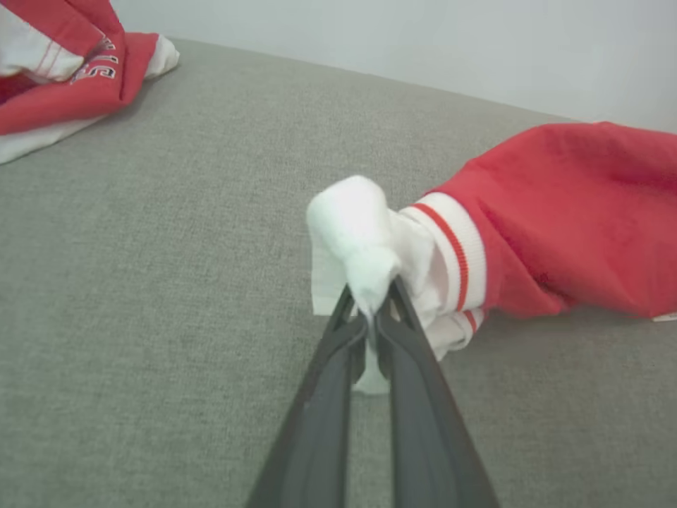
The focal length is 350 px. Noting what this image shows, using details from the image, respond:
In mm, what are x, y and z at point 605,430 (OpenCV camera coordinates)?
(128, 85, 147)

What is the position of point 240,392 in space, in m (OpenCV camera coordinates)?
(-0.040, 0.057, 0.141)

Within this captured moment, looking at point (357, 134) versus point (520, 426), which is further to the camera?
point (357, 134)

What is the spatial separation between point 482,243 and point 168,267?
146 millimetres

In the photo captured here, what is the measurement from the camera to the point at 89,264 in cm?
16.9

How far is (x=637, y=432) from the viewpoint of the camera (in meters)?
0.15

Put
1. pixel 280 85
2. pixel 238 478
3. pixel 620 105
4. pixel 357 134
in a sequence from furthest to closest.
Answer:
pixel 620 105, pixel 280 85, pixel 357 134, pixel 238 478

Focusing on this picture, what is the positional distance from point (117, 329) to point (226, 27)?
0.55 m

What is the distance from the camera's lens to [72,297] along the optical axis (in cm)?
15.8

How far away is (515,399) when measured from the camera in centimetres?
15.1

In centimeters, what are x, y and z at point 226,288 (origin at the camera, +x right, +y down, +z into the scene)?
(-5.4, 1.7, 17.0)

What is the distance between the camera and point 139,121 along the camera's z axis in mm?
246

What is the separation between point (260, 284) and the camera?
0.569 feet

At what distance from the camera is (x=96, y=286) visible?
0.16m

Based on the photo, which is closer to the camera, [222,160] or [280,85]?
[222,160]

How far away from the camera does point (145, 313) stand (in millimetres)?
158

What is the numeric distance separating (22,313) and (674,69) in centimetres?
89.5

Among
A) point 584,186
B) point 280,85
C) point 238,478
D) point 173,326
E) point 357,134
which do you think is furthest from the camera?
point 280,85

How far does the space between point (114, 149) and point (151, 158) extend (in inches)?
0.97

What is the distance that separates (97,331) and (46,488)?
5.9 cm

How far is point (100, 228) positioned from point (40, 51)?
5.16 inches

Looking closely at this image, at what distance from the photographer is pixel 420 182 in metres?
0.24

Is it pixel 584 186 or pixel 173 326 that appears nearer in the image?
pixel 173 326
